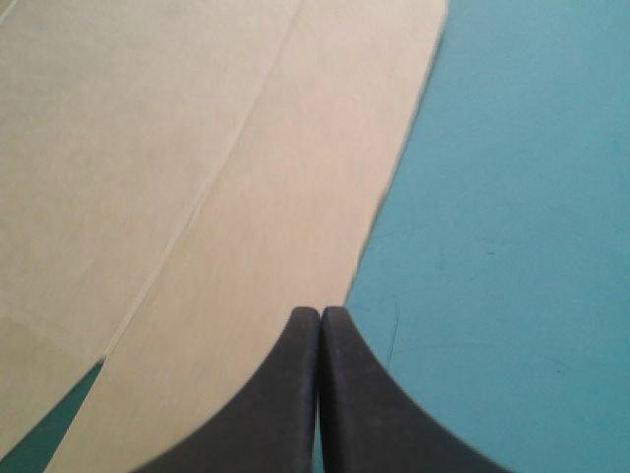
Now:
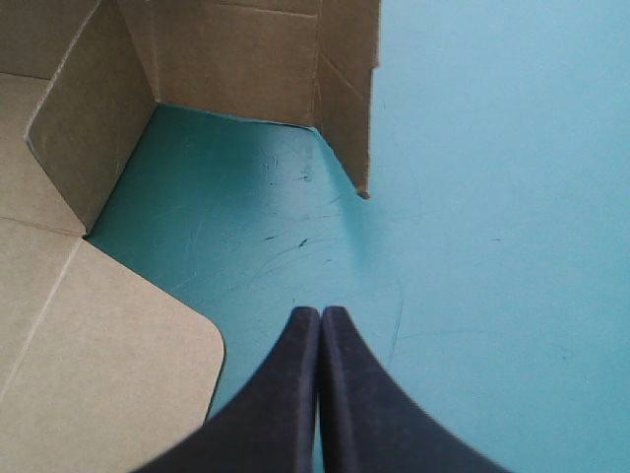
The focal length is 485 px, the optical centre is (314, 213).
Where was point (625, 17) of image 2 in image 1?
[614, 35]
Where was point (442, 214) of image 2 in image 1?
[436, 228]
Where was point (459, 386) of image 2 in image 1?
[454, 400]
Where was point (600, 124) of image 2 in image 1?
[591, 140]
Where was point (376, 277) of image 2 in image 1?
[371, 290]
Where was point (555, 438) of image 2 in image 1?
[550, 452]
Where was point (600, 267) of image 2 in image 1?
[593, 281]
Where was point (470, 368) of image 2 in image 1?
[464, 381]
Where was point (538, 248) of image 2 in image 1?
[532, 262]
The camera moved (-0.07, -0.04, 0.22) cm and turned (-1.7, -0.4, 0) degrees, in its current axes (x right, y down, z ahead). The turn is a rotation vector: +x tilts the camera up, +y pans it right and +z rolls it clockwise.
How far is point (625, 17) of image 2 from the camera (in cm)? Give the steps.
Same point in image 1: (614, 35)
Lens distortion: small
Without the rotation = (614, 35) rotated by (1.7, 0.4, 0) degrees = (622, 18)
Parallax in x = 622 - 625 = -3 px, too small to triangulate
Estimated depth ~ 32.9 cm
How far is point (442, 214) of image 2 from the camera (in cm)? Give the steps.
Same point in image 1: (436, 228)
Lens distortion: small
Without the rotation = (436, 228) rotated by (1.7, 0.4, 0) degrees = (440, 214)
Parallax in x = 440 - 442 = -2 px, too small to triangulate
Estimated depth ~ 26.6 cm
